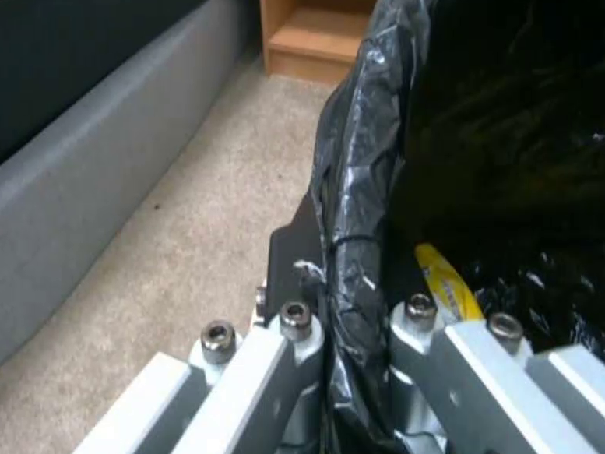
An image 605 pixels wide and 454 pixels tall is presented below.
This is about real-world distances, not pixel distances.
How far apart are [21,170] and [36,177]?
18 mm

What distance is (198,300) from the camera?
0.550 metres

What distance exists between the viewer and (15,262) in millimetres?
456

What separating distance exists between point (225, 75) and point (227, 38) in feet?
0.201

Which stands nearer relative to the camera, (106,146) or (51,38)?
(51,38)

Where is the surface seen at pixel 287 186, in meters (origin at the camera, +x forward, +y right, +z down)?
(0.696, -0.028, -0.055)

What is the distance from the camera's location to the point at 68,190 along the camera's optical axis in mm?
505

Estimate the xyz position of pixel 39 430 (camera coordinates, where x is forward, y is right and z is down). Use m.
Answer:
(0.435, -0.316, 0.183)

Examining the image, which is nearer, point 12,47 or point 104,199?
point 12,47

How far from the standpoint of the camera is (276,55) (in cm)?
92.8

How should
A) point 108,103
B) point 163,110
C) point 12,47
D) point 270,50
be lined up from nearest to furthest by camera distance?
point 12,47
point 108,103
point 163,110
point 270,50

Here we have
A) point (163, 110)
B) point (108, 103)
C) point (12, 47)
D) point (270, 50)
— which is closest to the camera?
point (12, 47)

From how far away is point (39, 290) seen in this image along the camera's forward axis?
0.499 meters

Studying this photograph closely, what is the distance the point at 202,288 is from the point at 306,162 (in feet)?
0.941

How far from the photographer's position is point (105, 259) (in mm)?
595

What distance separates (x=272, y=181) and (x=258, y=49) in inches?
16.48

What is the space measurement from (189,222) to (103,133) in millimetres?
174

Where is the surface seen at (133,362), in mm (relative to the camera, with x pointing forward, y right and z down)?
(490, -224, 135)

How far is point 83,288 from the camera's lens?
561mm

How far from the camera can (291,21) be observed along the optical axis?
0.974 m

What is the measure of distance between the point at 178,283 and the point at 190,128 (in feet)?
0.975

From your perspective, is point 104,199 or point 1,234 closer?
point 1,234

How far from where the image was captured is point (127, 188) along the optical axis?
62.0cm
